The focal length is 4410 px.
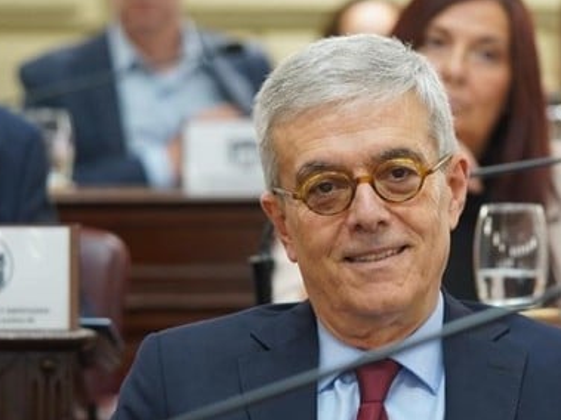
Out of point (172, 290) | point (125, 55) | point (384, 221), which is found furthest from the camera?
point (125, 55)

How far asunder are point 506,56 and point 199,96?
366 cm

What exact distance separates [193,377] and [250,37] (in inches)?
383

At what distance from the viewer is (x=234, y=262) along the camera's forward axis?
10361mm

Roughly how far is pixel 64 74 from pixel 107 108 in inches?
7.9

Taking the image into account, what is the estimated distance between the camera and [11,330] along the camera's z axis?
271 inches

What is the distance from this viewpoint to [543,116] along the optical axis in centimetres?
857

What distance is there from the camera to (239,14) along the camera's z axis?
1492cm

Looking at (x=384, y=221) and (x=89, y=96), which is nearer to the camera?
(x=384, y=221)

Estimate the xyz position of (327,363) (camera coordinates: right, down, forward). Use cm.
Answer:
(6, 18, 518)

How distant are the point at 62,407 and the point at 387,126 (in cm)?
204

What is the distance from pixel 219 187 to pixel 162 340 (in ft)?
17.3

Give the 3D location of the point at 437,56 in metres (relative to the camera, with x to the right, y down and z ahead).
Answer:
(0.31, -0.30, 8.61)

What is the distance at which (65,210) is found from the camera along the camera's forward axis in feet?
34.5

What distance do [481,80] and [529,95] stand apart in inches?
4.0

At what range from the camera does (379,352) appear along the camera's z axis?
13.9ft

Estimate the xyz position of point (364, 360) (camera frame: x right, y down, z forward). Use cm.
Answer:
(8, 14, 415)

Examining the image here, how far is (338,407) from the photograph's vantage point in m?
5.04

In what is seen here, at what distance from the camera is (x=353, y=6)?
11943mm

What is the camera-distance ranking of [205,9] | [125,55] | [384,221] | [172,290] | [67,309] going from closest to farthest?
1. [384,221]
2. [67,309]
3. [172,290]
4. [125,55]
5. [205,9]

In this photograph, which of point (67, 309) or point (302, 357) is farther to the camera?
point (67, 309)

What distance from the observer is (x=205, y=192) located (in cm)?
1044

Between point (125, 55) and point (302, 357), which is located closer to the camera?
point (302, 357)
